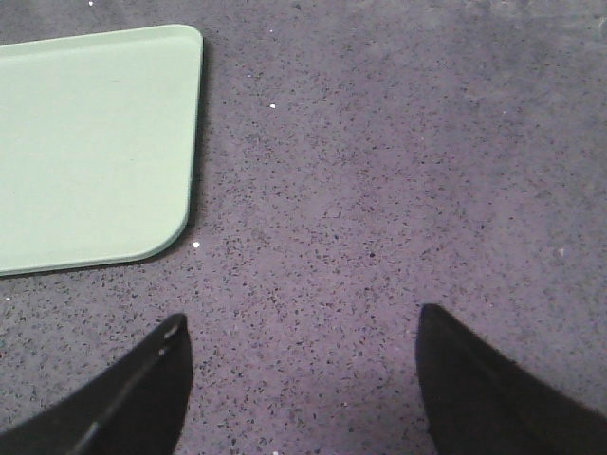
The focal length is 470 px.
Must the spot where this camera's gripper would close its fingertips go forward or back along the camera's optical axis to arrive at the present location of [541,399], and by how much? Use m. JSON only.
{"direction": "back", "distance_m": 0.043}

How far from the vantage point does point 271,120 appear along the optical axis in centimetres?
38.0

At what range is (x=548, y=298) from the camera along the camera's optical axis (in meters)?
0.27

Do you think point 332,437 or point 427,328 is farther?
point 332,437

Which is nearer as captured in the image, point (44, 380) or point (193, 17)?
point (44, 380)

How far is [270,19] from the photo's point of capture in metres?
0.47

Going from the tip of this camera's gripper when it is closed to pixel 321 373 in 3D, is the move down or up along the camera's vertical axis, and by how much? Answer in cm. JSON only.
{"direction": "down", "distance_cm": 5.4}

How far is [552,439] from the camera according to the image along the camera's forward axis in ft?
0.20

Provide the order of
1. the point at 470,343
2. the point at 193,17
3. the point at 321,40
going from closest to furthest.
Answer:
the point at 470,343 → the point at 321,40 → the point at 193,17

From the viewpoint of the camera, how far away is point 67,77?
438 mm

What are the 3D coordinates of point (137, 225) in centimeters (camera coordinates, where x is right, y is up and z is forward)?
(-11.4, -0.6, 32.6)

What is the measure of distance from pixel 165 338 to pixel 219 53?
0.39 m

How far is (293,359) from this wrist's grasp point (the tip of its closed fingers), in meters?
0.15

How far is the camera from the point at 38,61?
0.46 metres

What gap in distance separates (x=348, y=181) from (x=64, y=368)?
214mm

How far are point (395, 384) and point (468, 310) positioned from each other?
61 mm

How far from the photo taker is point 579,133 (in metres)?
0.34

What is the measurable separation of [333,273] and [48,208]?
215mm

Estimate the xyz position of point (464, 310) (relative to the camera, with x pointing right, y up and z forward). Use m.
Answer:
(0.094, -0.054, 0.269)

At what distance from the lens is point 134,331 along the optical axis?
11.09 inches

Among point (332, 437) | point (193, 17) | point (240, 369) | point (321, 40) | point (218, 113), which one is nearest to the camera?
point (332, 437)

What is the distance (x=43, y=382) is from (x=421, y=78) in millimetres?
349

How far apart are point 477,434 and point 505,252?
0.749 ft

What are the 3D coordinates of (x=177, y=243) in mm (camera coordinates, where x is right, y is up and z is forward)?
(-83, -18, 317)

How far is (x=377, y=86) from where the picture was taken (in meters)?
0.39

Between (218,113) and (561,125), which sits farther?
(218,113)

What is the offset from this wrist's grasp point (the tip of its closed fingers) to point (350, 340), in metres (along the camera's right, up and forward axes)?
(0.025, -0.039, 0.149)
